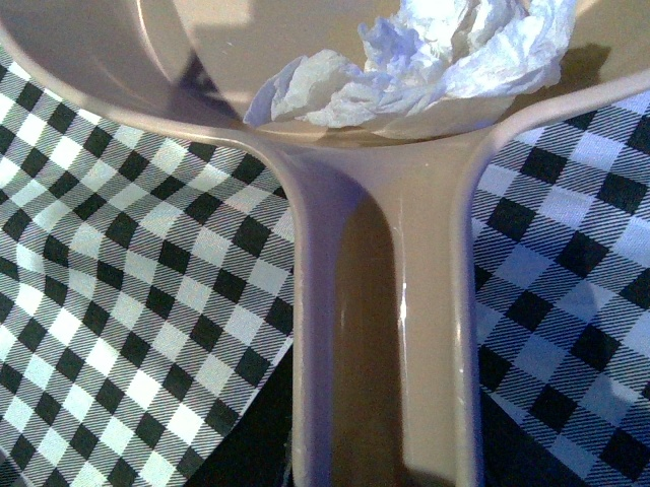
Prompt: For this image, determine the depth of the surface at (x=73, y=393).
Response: About 15.3cm from the camera.

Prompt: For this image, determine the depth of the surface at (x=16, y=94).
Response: About 17.3cm from the camera.

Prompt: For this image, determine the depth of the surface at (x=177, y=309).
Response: About 14.5cm from the camera.

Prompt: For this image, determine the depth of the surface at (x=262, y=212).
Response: About 14.0cm from the camera.

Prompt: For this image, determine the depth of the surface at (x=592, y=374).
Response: About 11.3cm from the camera.

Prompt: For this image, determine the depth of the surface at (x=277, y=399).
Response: About 7.1cm from the camera.

